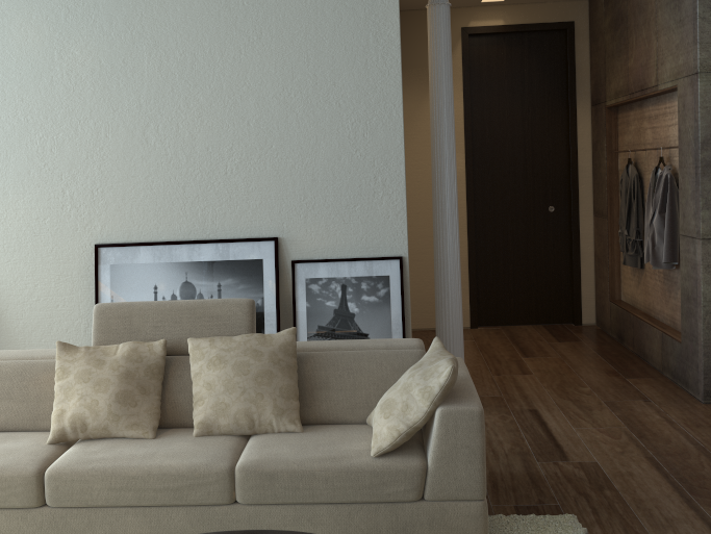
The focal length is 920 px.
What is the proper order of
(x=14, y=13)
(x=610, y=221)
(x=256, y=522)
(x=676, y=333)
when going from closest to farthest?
(x=256, y=522) < (x=14, y=13) < (x=676, y=333) < (x=610, y=221)

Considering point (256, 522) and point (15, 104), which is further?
point (15, 104)

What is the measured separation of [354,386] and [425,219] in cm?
462

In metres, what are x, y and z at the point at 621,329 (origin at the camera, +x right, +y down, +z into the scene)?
(2.21, 0.52, 7.78)

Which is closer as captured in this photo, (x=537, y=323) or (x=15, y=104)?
(x=15, y=104)

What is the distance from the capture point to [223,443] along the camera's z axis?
3962 millimetres

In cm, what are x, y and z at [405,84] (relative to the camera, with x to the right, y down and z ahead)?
(46, -170, 858)

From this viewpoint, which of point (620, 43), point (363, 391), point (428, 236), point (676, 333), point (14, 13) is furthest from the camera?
point (428, 236)

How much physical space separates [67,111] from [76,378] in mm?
2280

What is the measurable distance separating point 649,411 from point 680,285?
1.21 m

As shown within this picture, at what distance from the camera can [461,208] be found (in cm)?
868

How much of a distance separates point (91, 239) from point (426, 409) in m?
3.02

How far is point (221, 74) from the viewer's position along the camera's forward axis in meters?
5.73

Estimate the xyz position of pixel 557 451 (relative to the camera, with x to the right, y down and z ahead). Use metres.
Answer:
(1.07, 0.98, 4.98)

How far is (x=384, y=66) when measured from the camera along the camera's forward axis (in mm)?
5691

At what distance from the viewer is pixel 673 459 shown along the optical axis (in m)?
4.79

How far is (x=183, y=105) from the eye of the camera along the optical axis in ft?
18.9

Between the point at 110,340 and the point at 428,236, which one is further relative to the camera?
the point at 428,236

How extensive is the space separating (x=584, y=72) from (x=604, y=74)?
542mm

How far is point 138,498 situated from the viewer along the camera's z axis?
3725 mm

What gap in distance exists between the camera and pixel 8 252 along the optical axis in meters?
5.89

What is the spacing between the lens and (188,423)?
13.9 ft

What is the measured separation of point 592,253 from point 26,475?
243 inches
